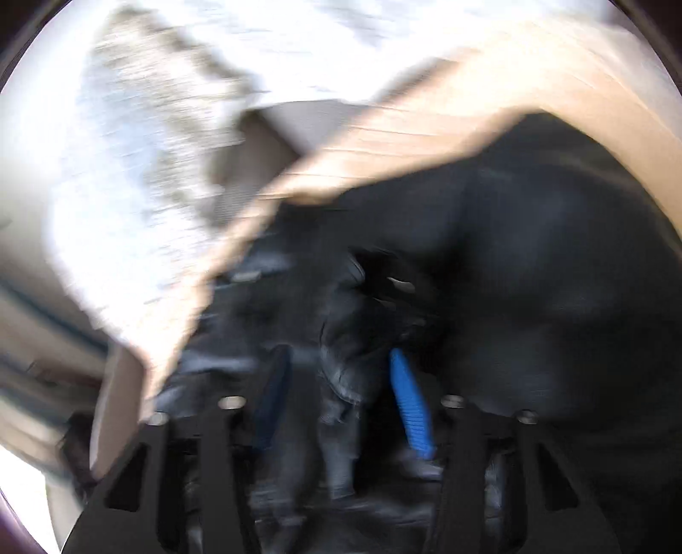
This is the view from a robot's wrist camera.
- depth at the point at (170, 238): 0.337 m.
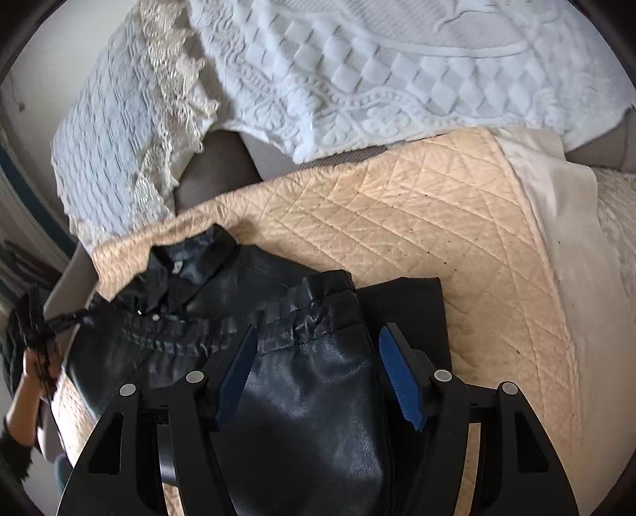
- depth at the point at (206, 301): 0.270 m.
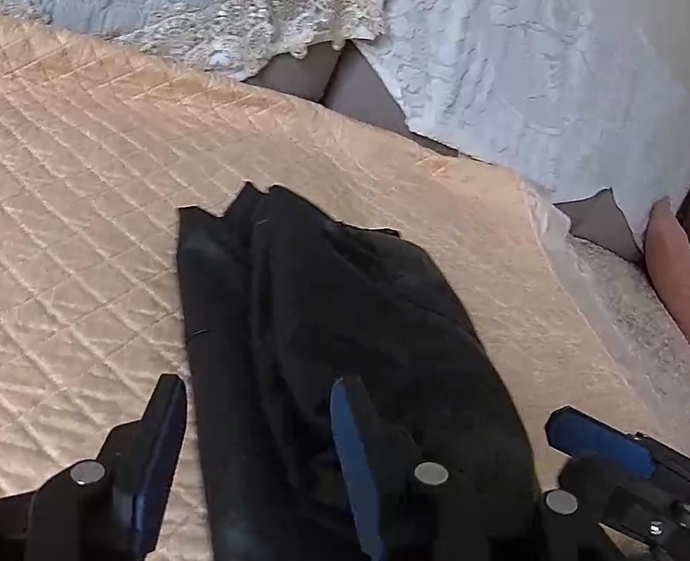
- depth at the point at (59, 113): 0.348 m.
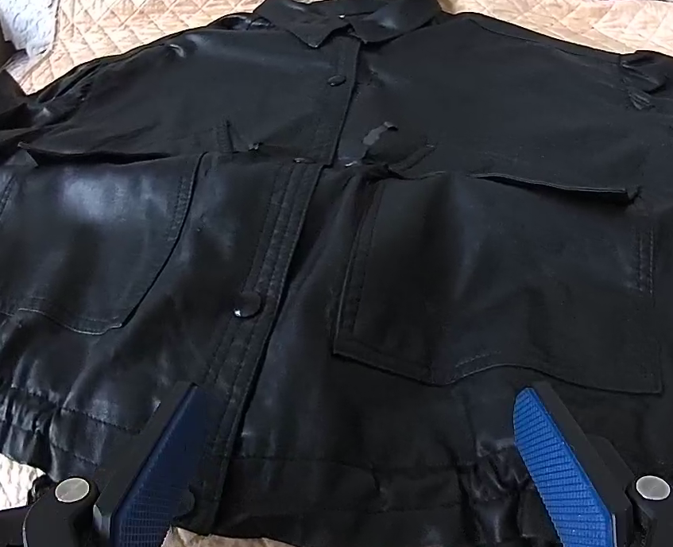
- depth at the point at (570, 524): 0.078 m.
